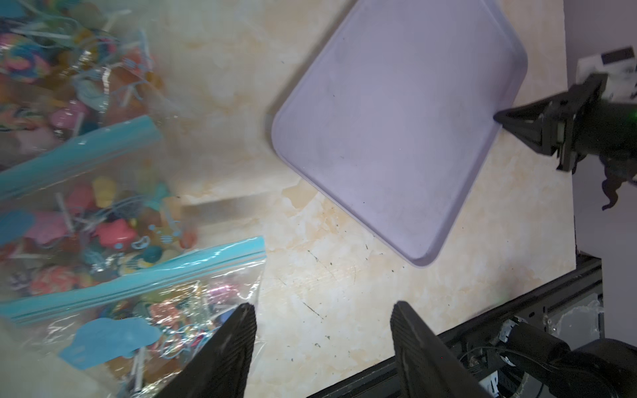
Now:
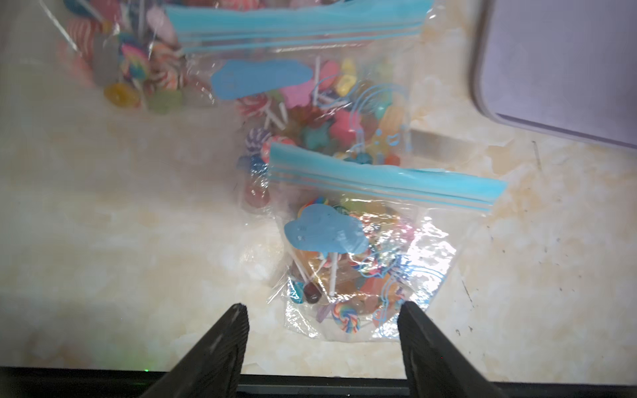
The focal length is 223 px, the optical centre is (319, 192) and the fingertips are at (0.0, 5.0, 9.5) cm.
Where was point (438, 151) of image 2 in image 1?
[236, 210]
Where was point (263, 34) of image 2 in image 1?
out of view
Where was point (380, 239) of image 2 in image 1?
[190, 312]
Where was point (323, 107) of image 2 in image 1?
[85, 228]
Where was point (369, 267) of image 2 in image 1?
[171, 348]
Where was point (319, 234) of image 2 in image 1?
[103, 345]
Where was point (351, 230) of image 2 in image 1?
[137, 327]
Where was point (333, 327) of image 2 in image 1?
out of view
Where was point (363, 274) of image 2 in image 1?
[167, 357]
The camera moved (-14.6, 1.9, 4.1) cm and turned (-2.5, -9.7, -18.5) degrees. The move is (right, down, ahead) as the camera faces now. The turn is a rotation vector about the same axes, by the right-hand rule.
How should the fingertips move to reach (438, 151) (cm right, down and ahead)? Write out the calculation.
In image 1: (236, 210)
Lens distortion: small
Without the rotation = (236, 210) rotated by (2.5, 9.7, 18.5) degrees = (276, 180)
Shift in x = 276 - 438 = -162 px
Pixels from centre = 276 - 319 = -43 px
Depth = (focal length · move right - pixels from centre · move ahead) / shift = (223 · (-14.6) - (-43) · 4.1) / (-162) = (-3255.8 - (-176.3)) / (-162) = -3079.5 / (-162) = 19.0 cm
Right of the camera ≈ 10.1 cm
Down from the camera ≈ -3.3 cm
Offset = (right, down, depth) - fingertips = (10.1, -3.3, 19.0) - (0.0, 5.0, 9.5) = (10.1, -8.3, 9.5) cm
Between the fingers? no
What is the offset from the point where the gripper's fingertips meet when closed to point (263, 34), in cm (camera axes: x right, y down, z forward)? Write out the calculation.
In image 1: out of view, so can't triangulate
Depth ≈ 13.0 cm
Right of the camera ≈ -3.3 cm
Down from the camera ≈ -8.7 cm
Offset = (right, down, depth) - fingertips = (-3.3, -8.7, 13.0) - (0.0, 5.0, 9.5) = (-3.3, -13.7, 3.5) cm
Between the fingers? no
